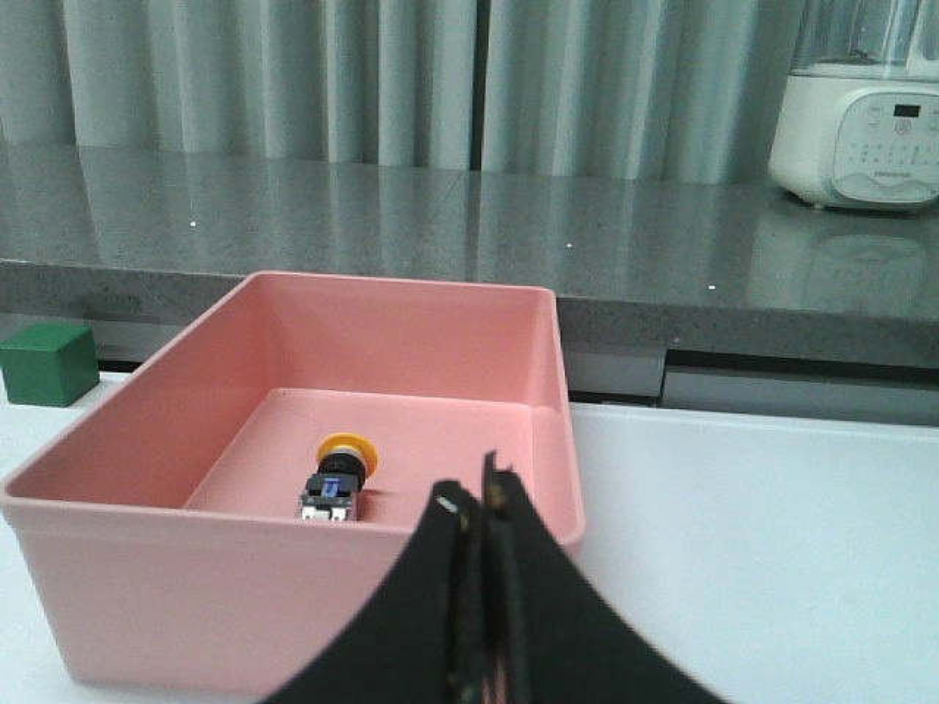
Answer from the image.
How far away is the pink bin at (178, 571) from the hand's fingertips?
22 centimetres
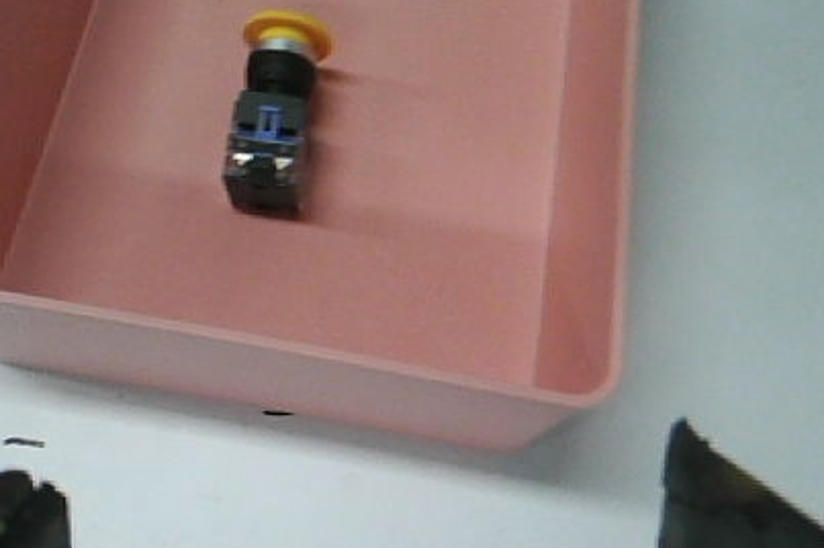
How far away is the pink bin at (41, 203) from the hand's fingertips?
33 centimetres
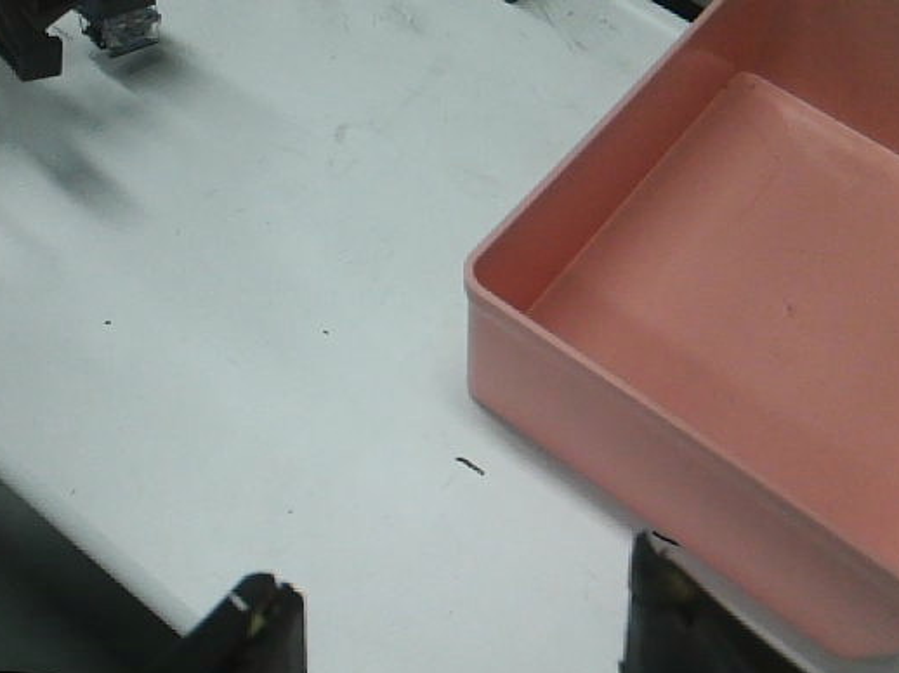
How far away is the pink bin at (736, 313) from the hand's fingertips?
38 centimetres
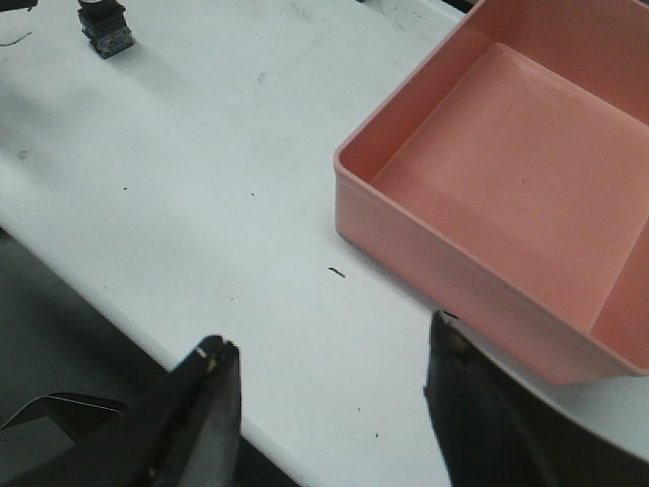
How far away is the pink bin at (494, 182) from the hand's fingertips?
38 centimetres
